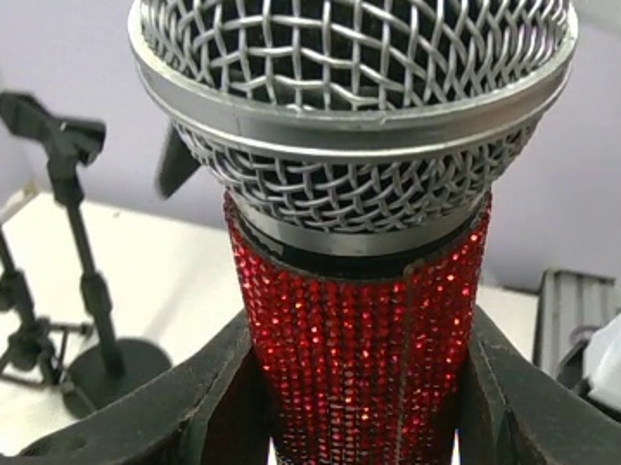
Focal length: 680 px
Q: Which is nearer in depth, the surface at x=566, y=253 or the surface at x=263, y=76?
(A) the surface at x=566, y=253
(B) the surface at x=263, y=76
A: (B) the surface at x=263, y=76
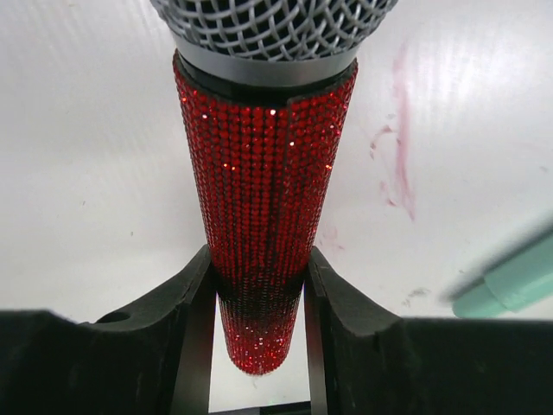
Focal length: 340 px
Q: Which is nearer in depth, the surface at x=280, y=186 or the surface at x=24, y=296?
(A) the surface at x=280, y=186
(B) the surface at x=24, y=296
A: (A) the surface at x=280, y=186
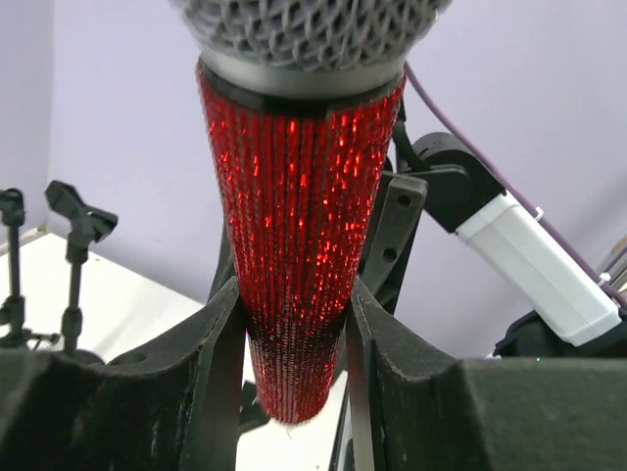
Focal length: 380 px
Q: Which is nearer in depth, the surface at x=66, y=163 or the surface at x=421, y=184?
(A) the surface at x=421, y=184
(B) the surface at x=66, y=163
A: (A) the surface at x=421, y=184
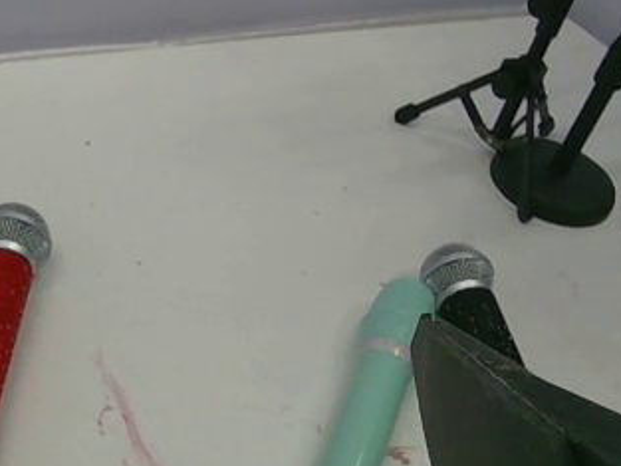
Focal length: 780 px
Q: Which is nearer in depth, the surface at x=379, y=276 or the surface at x=604, y=157?
(A) the surface at x=604, y=157
(B) the surface at x=379, y=276
A: (B) the surface at x=379, y=276
